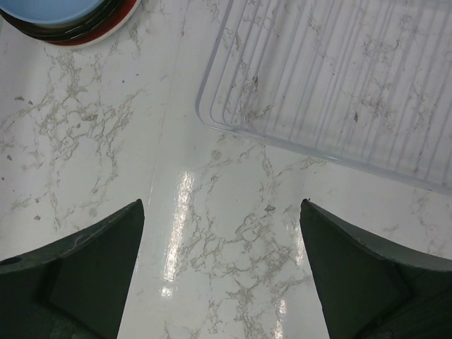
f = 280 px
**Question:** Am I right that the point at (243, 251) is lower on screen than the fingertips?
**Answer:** Yes.

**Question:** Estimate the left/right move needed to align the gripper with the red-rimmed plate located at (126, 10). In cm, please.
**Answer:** 12.4 centimetres left.

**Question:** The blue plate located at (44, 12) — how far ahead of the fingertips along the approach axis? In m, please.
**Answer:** The blue plate located at (44, 12): 0.311 metres.

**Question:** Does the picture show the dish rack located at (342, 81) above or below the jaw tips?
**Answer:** In the picture, the dish rack located at (342, 81) is above the jaw tips.

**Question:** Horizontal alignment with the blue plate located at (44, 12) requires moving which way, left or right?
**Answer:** Left, judging by the image.

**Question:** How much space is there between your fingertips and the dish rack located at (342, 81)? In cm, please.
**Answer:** Around 26.6 centimetres to the dish rack located at (342, 81).

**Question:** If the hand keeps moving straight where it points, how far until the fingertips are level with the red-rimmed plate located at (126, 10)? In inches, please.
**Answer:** About 12.2 inches along the axis.

